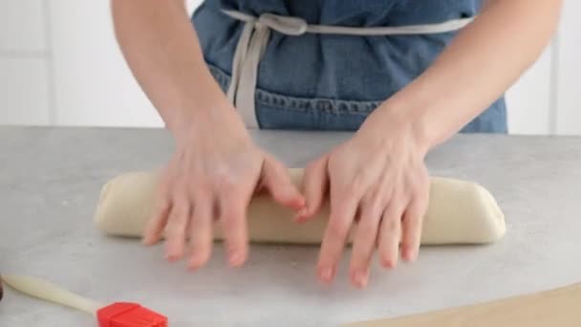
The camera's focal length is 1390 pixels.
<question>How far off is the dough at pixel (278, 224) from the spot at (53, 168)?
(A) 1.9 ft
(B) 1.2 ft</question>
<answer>(B) 1.2 ft</answer>
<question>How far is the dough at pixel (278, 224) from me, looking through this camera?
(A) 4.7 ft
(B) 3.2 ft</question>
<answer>(A) 4.7 ft</answer>
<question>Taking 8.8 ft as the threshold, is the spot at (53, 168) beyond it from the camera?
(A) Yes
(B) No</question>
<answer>(B) No</answer>
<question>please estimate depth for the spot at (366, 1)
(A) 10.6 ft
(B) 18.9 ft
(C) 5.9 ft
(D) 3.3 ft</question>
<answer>(C) 5.9 ft</answer>
